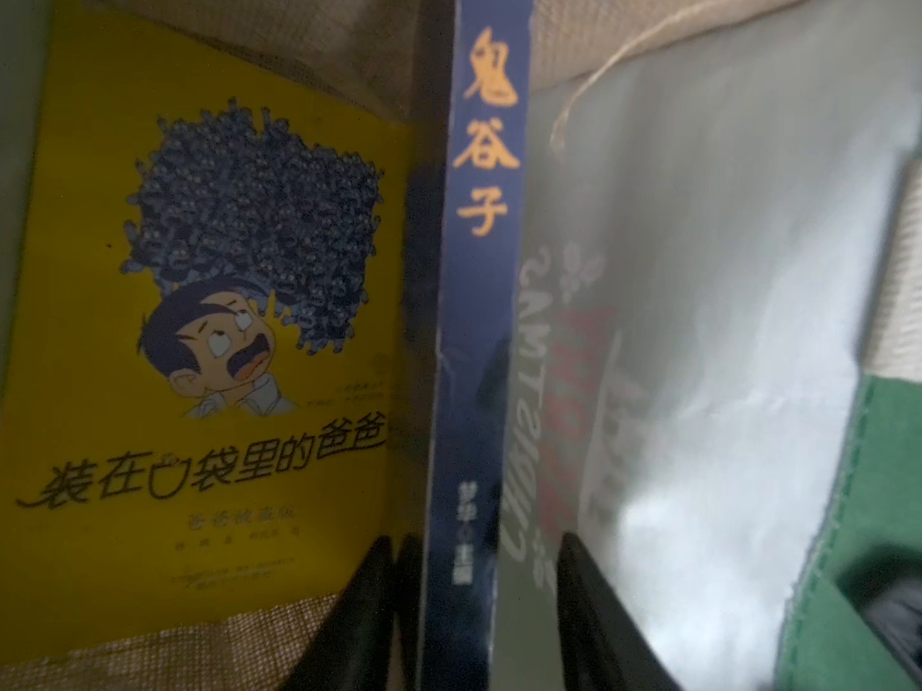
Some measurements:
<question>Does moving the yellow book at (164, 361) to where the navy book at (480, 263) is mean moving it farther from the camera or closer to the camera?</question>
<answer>closer</answer>
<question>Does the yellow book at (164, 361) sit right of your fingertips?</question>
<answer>no</answer>
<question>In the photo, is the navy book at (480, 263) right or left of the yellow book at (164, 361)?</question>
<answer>right</answer>
